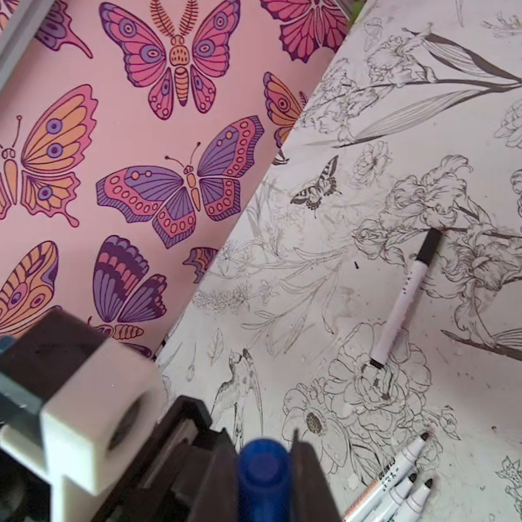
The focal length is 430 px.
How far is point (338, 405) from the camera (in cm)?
42.3
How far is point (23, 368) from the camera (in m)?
0.130
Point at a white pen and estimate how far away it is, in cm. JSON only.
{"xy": [425, 254], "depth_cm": 41.2}
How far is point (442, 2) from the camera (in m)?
0.560
